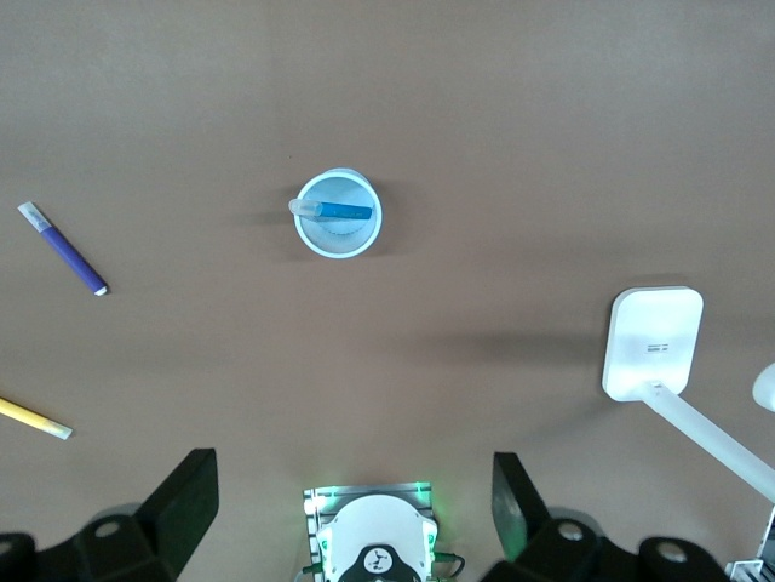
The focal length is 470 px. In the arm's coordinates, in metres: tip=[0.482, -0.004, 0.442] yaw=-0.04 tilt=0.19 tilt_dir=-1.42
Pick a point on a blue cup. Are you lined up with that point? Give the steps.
Blue cup: pixel (340, 239)
Going straight down, the gripper lands at: (364, 250)
Error right in the picture ~ -0.028 m
Error up in the picture ~ 0.001 m
Picture right, in the arm's axes = (cos(yaw), sin(yaw)) = (cos(-0.04), sin(-0.04)) = (0.999, -0.040)
Picture up, in the arm's axes = (-sin(yaw), cos(yaw)) = (0.040, 0.999)
Move = error right * picture right + error up * picture up = -0.028 * (0.999, -0.040) + 0.001 * (0.040, 0.999) = (-0.028, 0.002) m
New position = tip + move = (0.482, -0.004) + (-0.028, 0.002) = (0.454, -0.002) m
Distance to move = sqrt((-0.028)**2 + 0.002**2) = 0.028 m
Lined up (within 0.02 m)? 0.028 >= 0.02, so no
